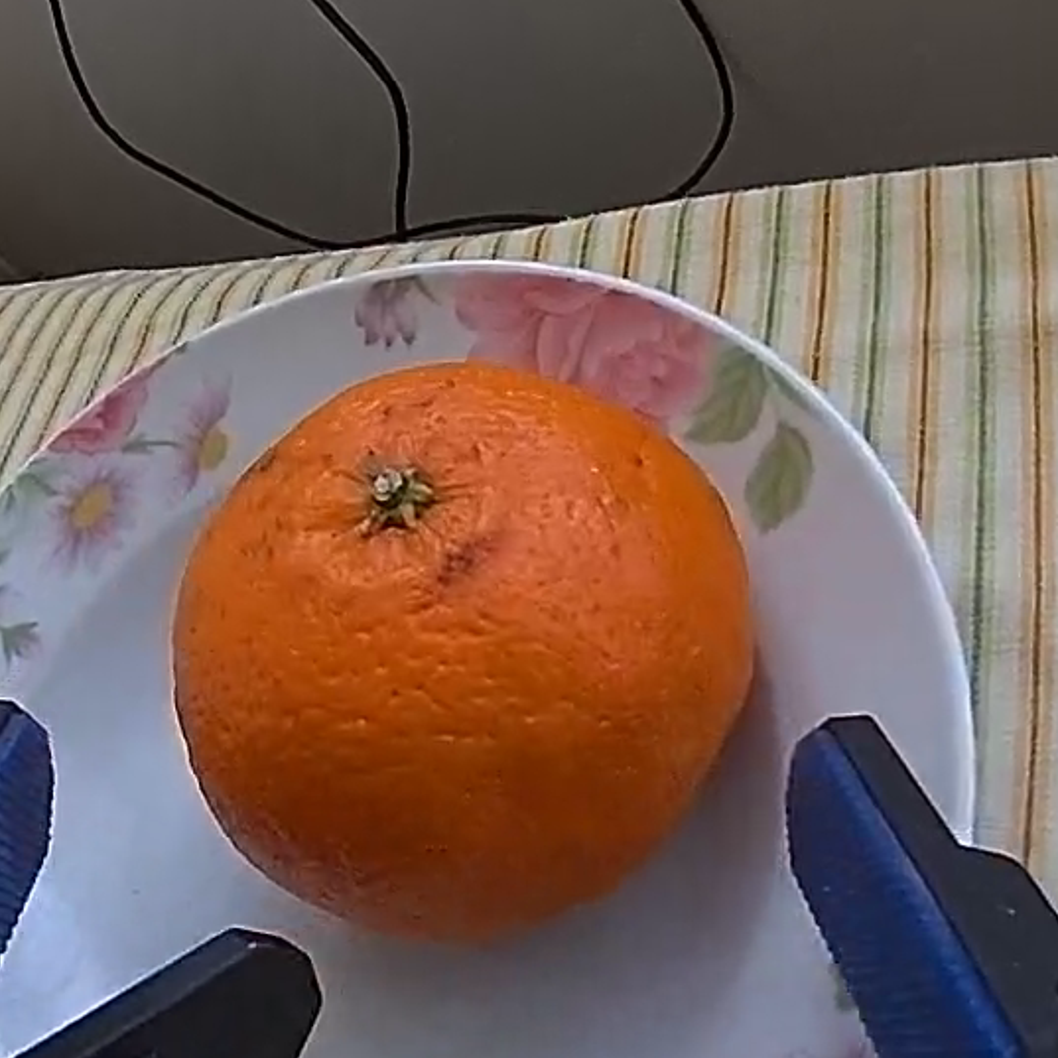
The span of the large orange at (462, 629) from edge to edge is 6.6 centimeters.
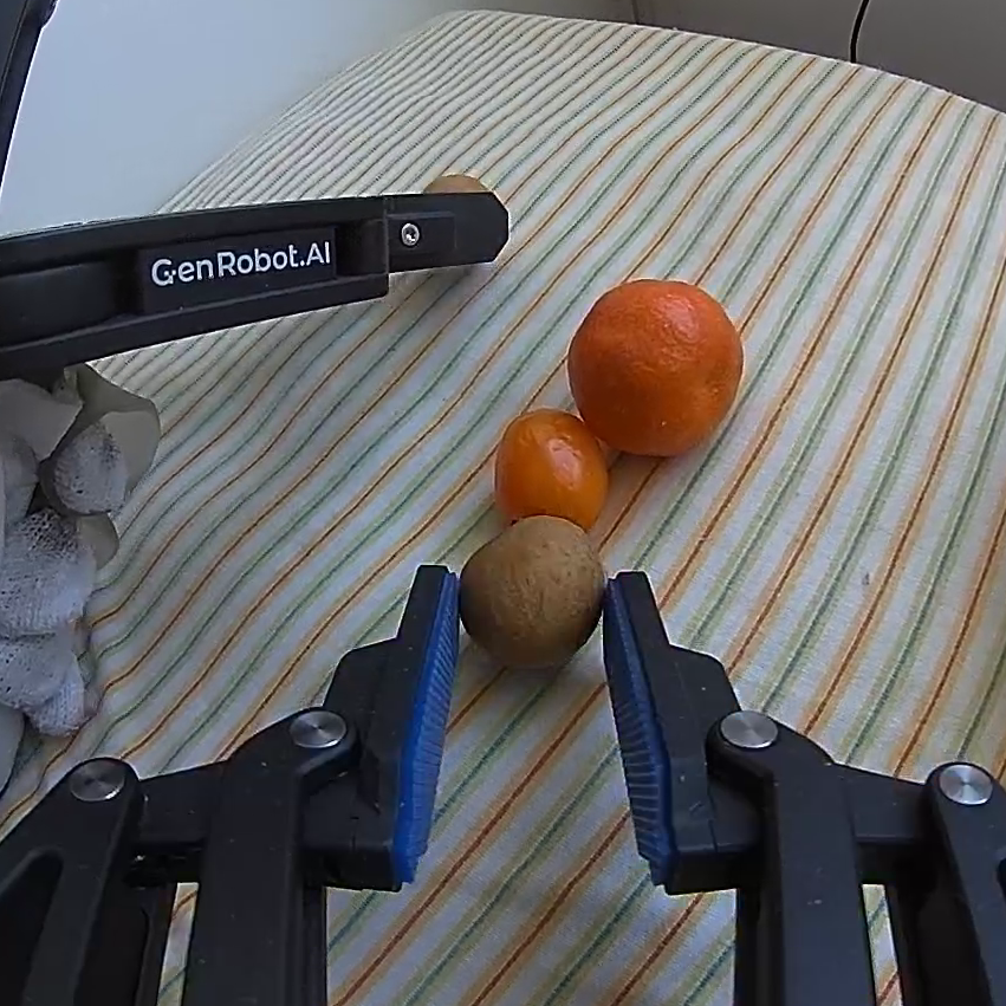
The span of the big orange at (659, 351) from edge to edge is 3.4 centimeters.
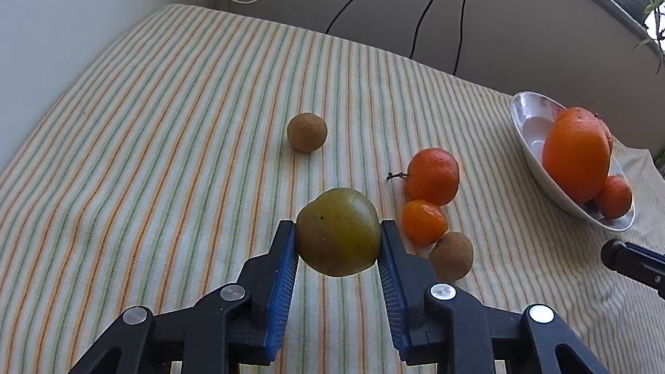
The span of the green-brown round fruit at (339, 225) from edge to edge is 2.8 centimeters.
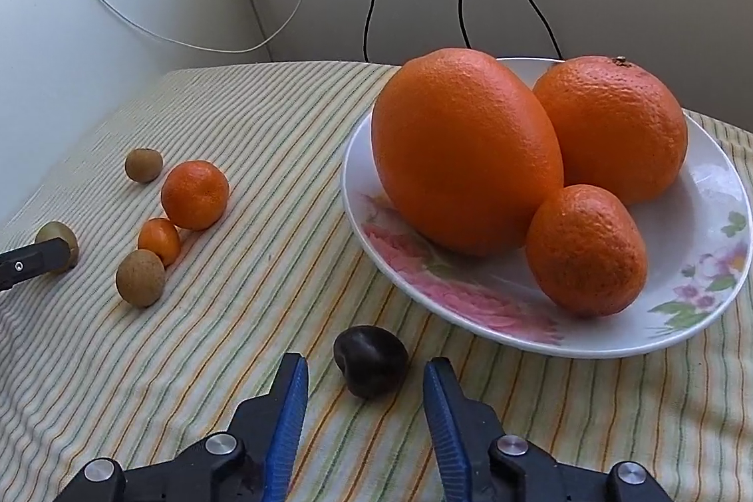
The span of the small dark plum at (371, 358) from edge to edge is 2.1 centimeters.
